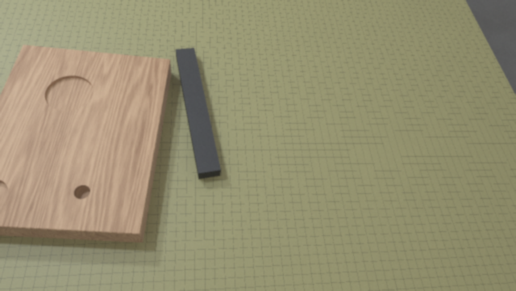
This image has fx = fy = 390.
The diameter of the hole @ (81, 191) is 0.013 m.
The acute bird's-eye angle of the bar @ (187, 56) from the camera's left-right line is 76°.
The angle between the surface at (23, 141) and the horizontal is 0°.
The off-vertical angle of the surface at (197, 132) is 90°.
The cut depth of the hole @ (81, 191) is 0.008 m.
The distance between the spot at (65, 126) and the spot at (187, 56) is 0.148 m.
